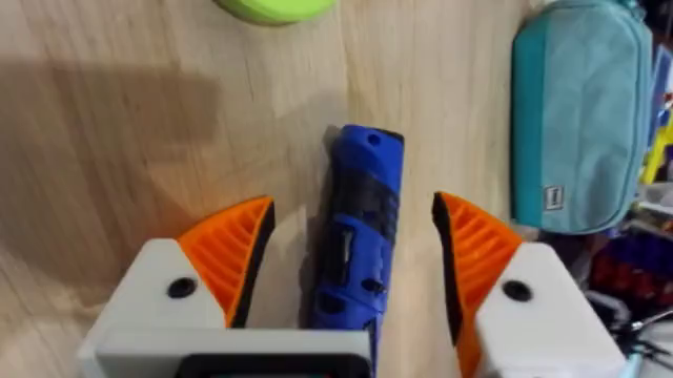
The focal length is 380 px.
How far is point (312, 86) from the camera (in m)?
0.205
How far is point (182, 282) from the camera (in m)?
0.152
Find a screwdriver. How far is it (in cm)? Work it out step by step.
Location: (359, 227)
Endpoints: (322, 244), (392, 254)
Apparent size = √((392 - 322)² + (254 - 244)²) = 71 px
True size ≈ 4.1 cm
Depth = focal length · true size / apparent size = 380 · 4.1 / 71 = 21.9 cm
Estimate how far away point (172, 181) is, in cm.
16.7
